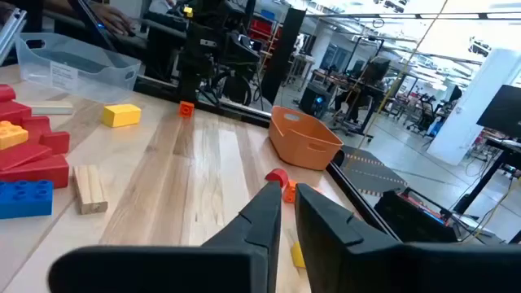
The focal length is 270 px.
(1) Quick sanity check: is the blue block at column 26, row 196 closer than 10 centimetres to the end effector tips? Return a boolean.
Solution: False
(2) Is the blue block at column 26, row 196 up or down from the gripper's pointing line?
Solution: Down
